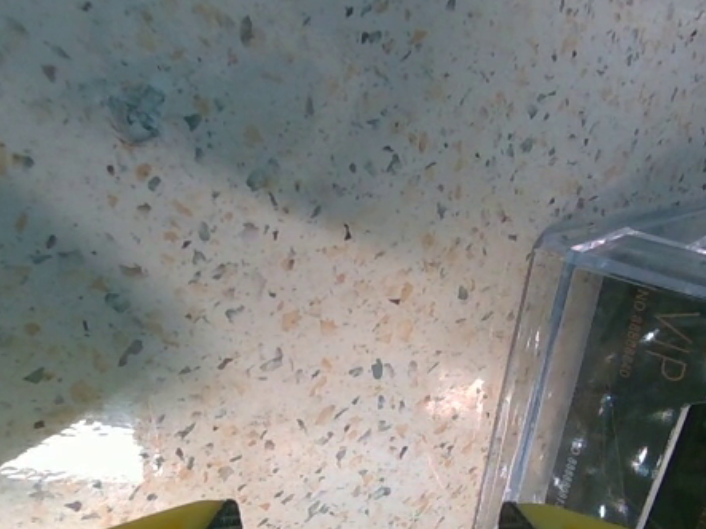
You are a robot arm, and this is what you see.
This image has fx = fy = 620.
Q1. From the camera, how far is the spot at pixel 198,429?
A1. 4.4 inches.

Q2. Can you tell how far the spot at pixel 153,185 is from the camera?
A2. 3.6 inches.

Q3. how far away is the spot at pixel 469,451 from the spot at pixel 198,429
A3. 3.3 inches.

Q4. Under 8 inches from the camera, the spot at pixel 411,56? Yes or no?
A4. Yes.

Q5. Let me know the depth of the spot at pixel 467,26.
A5. 4.5 inches.

Q6. Please estimate how far the spot at pixel 411,56 lies from the spot at pixel 153,185.
A6. 2.0 inches.

Q7. Would you say the spot at pixel 469,451 is behind the spot at pixel 368,325, depth-wise, from the camera's view? Yes or no?
A7. Yes.

